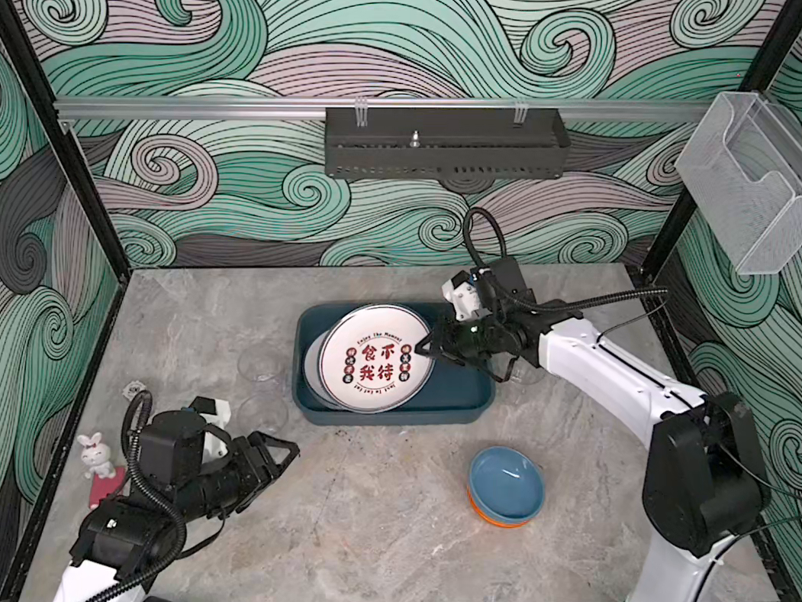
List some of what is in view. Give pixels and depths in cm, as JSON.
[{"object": "clear cup", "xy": [259, 365], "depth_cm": 106.0}, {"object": "orange bowl under stack", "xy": [507, 525], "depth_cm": 83.5}, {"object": "blue bowl on stack", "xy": [505, 483], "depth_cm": 86.0}, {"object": "white rabbit figurine", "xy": [95, 459], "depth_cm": 86.8}]
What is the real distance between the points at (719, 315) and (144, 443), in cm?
104.7
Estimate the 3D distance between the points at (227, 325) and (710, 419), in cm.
87.5
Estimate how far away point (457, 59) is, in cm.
93.6
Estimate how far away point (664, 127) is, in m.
1.036
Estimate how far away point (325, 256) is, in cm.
127.0
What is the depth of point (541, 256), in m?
1.277
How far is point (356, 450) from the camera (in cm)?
96.1
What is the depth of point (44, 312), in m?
0.994
